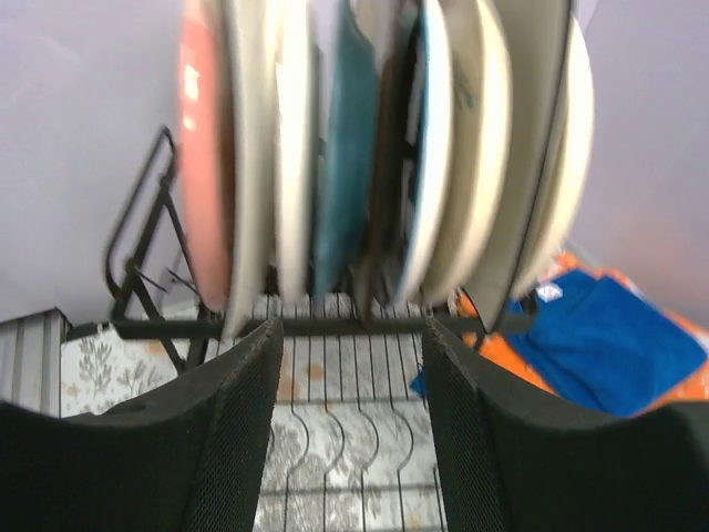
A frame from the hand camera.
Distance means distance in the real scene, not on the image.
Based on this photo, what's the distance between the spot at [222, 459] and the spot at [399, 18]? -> 19.6cm
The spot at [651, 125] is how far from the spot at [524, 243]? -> 45.9cm
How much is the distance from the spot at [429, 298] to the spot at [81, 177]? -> 39.6cm
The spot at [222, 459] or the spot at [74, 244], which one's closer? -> The spot at [222, 459]
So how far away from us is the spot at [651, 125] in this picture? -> 53.4cm
